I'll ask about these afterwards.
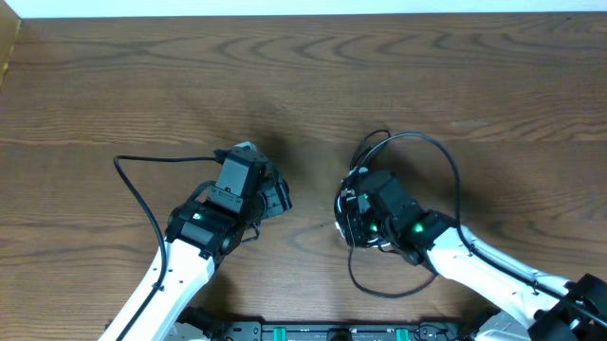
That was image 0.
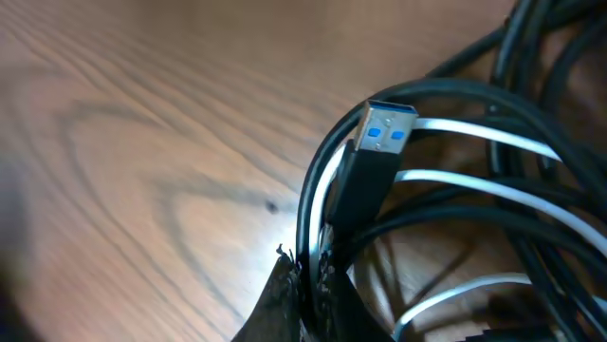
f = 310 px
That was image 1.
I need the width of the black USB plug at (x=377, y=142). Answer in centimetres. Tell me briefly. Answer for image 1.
About 1.6 centimeters, judging by the image.
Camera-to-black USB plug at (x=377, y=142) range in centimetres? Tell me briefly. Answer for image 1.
I'd estimate 8.5 centimeters.
